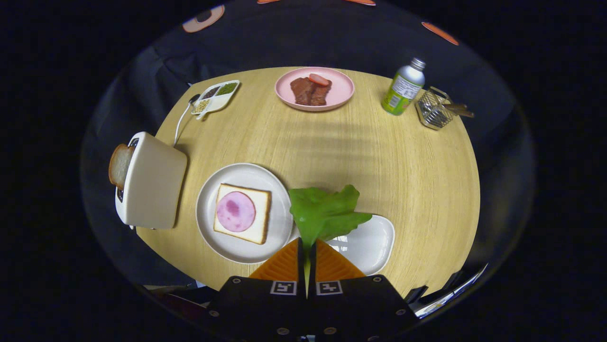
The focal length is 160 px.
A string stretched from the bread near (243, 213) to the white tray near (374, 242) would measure 24 cm.
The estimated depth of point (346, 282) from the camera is 6 cm.
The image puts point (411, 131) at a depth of 31 cm.
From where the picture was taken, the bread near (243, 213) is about 24 cm away.
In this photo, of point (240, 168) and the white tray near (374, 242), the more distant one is point (240, 168).
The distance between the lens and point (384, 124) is 32 cm.
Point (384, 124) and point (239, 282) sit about 40 cm from each other.
